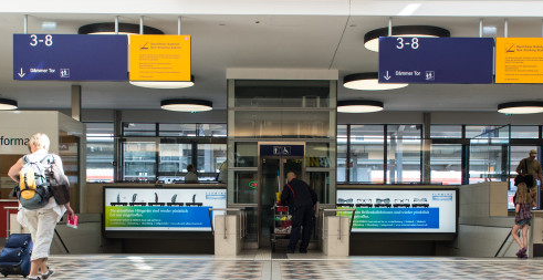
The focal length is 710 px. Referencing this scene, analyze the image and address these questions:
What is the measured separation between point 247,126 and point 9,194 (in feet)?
18.8

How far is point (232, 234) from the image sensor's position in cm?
1296

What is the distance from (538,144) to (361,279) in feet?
61.4

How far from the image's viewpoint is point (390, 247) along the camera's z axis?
1909 cm

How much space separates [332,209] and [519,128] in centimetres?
1428

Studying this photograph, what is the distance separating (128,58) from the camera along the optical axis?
11.3m

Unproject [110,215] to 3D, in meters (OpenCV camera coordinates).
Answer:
(-4.04, 1.88, 17.68)

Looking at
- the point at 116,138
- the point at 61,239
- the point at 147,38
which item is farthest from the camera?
the point at 116,138

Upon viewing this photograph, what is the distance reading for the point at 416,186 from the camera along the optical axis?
1787 centimetres

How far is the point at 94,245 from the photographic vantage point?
17321 mm

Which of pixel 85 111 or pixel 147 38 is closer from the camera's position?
pixel 147 38

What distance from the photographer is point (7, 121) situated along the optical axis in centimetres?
1565

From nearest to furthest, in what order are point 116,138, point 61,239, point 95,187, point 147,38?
point 147,38 < point 61,239 < point 95,187 < point 116,138

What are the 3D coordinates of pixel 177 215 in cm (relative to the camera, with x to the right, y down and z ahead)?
(-232, 186, 1743)

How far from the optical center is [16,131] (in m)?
15.6

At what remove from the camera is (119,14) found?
1145 cm

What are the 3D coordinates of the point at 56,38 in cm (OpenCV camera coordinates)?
(-342, -162, 1128)

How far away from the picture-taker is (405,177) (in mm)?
24803

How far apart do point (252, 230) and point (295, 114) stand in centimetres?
287

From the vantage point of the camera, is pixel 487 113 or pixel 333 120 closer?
pixel 333 120

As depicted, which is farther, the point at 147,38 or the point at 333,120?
the point at 333,120

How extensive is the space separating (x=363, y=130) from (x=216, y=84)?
8035mm

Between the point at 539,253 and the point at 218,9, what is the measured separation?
7.39m
